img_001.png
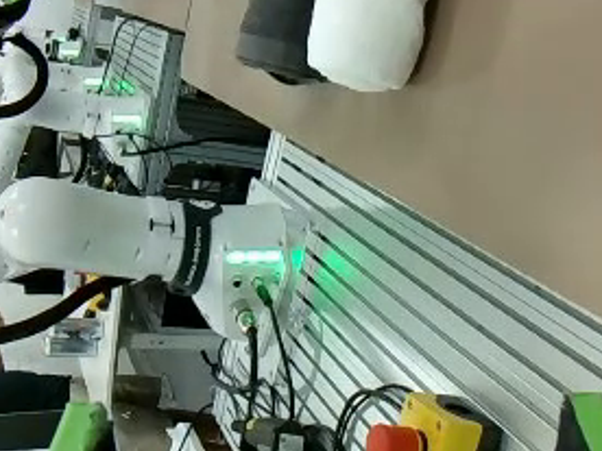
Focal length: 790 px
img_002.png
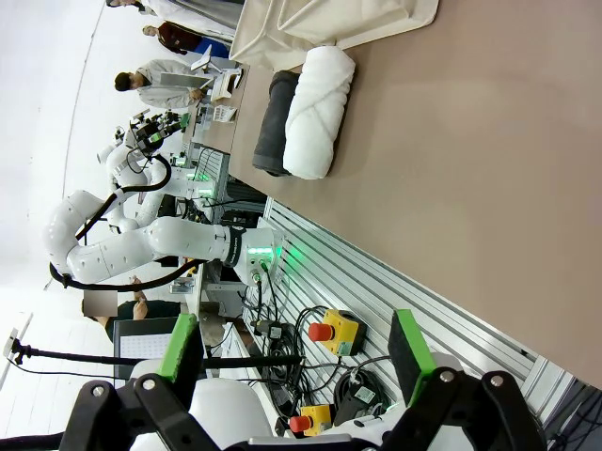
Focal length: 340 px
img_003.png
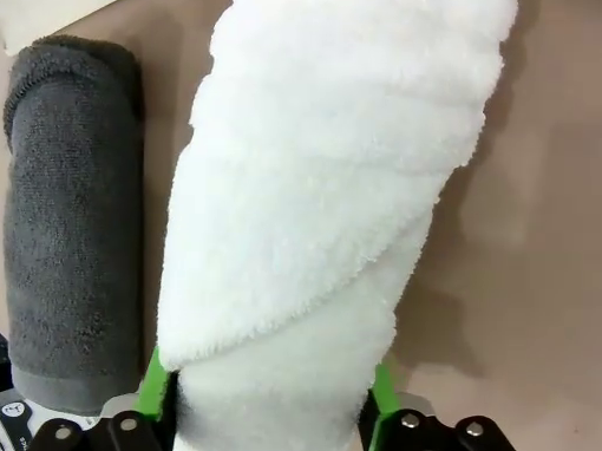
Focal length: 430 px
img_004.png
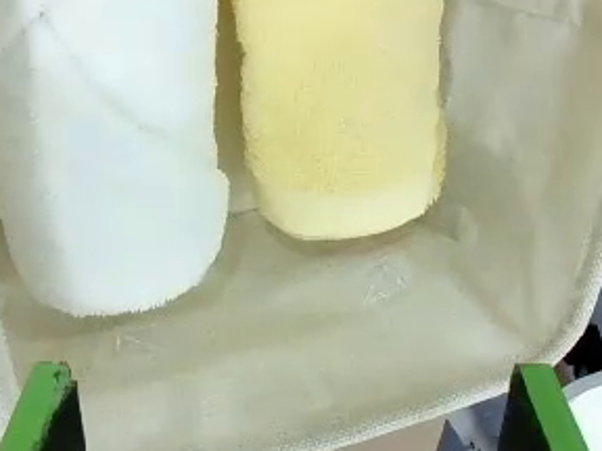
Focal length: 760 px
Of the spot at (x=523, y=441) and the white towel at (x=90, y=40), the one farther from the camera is the white towel at (x=90, y=40).
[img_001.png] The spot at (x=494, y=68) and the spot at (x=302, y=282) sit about six hundred seventeen millimetres from each other.
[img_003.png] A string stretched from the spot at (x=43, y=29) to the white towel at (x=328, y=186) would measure three hundred thirty-nine millimetres.
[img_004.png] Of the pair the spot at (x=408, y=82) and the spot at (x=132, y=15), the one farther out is the spot at (x=408, y=82).
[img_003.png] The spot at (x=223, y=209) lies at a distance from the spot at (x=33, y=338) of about one hundred eighty millimetres.
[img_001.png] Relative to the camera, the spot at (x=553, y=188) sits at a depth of four hundred fifteen millimetres.
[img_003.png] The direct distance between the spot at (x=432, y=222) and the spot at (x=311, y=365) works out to seventy-seven millimetres.
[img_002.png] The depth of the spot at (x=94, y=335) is three thousand eight hundred seventy-four millimetres.
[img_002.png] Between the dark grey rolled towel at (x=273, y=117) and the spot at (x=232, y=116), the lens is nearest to the dark grey rolled towel at (x=273, y=117).
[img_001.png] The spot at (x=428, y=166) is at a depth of five hundred thirty millimetres.
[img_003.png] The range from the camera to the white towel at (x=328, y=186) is ninety-three millimetres.
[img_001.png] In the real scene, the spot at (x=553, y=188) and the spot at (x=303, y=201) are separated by six hundred eighty-eight millimetres, point to point.
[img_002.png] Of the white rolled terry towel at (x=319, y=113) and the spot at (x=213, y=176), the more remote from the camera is the spot at (x=213, y=176).
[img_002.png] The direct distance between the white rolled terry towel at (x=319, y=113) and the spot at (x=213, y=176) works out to one thousand nine hundred nine millimetres.
